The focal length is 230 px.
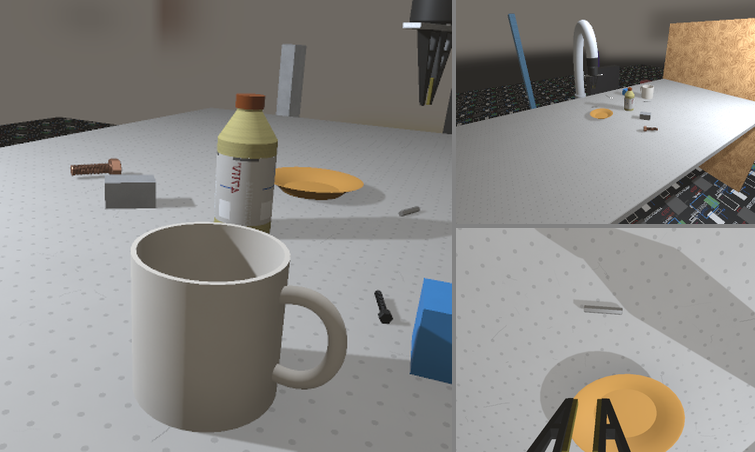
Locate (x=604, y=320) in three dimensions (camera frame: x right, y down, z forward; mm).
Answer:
(-1, -21, 250)

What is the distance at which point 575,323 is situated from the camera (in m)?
0.253

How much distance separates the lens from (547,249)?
22.1cm

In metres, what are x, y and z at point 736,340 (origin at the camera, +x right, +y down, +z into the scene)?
(0.144, 0.001, 0.254)

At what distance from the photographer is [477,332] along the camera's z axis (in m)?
0.263

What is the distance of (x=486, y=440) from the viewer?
1.102 ft

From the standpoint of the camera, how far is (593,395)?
0.280 meters

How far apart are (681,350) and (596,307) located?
0.108m

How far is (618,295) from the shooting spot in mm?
238

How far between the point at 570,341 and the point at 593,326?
0.032 metres

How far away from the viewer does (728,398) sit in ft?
0.946

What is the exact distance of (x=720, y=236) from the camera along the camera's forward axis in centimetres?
20.9

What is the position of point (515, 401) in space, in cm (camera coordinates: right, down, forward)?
(-11.4, 7.7, 30.3)

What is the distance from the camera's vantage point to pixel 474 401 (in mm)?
306

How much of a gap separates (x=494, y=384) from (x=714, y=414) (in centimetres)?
27.7
